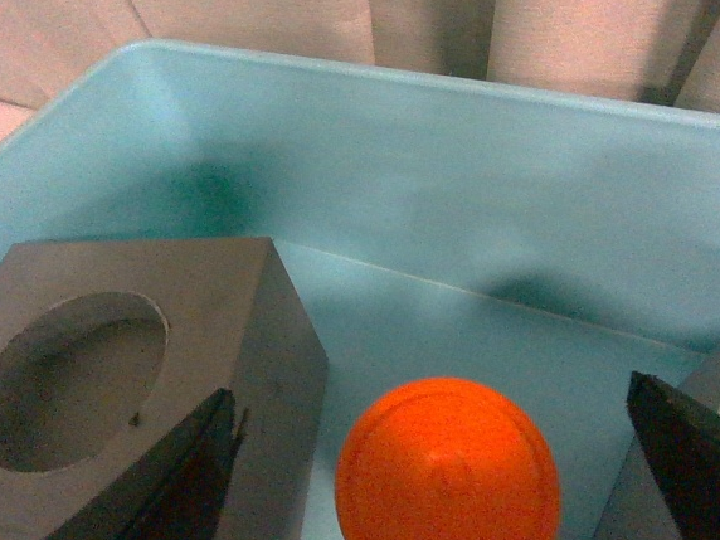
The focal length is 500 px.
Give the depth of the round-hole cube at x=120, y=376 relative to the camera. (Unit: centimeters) 13.6 centimeters
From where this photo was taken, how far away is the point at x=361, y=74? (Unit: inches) 6.6 inches
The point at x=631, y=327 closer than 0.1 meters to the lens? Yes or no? No
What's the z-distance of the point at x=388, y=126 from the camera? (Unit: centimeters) 17.9 centimeters
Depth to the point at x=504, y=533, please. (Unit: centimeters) 9.3 centimeters
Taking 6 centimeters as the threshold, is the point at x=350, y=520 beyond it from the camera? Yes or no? Yes
